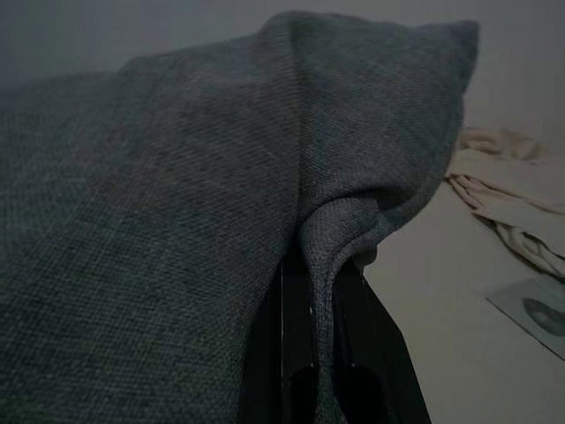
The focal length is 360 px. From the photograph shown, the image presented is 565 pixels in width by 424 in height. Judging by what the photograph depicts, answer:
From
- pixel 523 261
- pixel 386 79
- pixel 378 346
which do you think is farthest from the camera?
pixel 523 261

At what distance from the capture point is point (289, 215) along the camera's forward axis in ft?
0.278

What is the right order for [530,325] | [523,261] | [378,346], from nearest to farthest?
[378,346]
[530,325]
[523,261]

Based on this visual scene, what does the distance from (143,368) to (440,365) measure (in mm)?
328

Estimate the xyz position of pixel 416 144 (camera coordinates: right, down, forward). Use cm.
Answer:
(3.5, -1.6, 9.5)

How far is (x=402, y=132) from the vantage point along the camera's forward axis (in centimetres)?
9.4

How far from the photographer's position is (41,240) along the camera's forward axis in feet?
0.202

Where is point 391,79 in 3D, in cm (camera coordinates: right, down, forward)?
(3.0, -3.5, 9.8)

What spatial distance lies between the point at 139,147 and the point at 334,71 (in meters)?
0.057

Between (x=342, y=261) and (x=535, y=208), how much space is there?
66.1 cm

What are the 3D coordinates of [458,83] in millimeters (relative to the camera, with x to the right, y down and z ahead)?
(51, -35, 103)

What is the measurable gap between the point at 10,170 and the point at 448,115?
107 millimetres

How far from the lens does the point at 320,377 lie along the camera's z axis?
0.067m

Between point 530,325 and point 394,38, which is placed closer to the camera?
point 394,38

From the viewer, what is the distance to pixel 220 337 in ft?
0.215

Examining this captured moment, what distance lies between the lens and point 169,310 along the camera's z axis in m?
0.064

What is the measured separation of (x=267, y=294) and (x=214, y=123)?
39 millimetres

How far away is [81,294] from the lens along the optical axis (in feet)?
0.201

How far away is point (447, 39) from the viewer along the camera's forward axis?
0.104 metres

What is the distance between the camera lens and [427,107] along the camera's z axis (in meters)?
0.097

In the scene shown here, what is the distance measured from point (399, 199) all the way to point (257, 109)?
44 mm

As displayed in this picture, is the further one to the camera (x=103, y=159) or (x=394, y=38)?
(x=394, y=38)

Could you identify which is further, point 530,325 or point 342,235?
point 530,325
